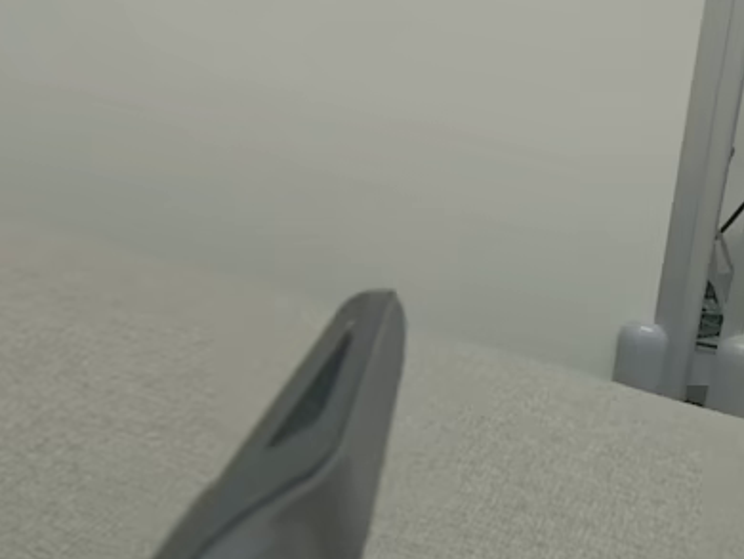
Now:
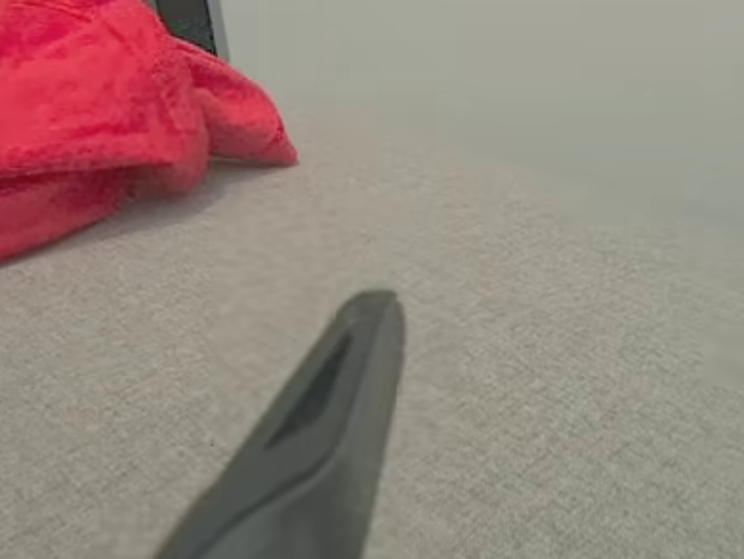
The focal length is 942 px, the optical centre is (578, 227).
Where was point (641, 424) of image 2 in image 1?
[62, 423]
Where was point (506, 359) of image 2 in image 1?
out of view
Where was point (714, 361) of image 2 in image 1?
[129, 373]
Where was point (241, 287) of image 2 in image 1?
out of view
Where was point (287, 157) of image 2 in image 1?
out of view
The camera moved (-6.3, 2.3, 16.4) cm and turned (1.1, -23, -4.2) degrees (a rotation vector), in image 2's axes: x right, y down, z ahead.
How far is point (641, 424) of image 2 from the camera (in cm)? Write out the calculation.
Match in image 1: (62, 423)
Lens distortion: small
With the camera's turn undone = (62, 423) rotated by (-1.1, 23, 4.2) degrees = (471, 396)
Parallax in x = 471 - 641 = -170 px
Pixels from centre = 471 - 578 = -107 px
Depth = (focal length * move right - pixels from centre * move ahead) / parallax = (942 * (-6.3) - (-107) * 16.4) / (-170) = (-5934.6 - (-1754.8)) / (-170) = -4179.8 / (-170) = 24.6 cm
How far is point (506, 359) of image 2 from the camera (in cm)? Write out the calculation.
Match in image 1: out of view, so can't triangulate
Estimated depth ~ 26.6 cm
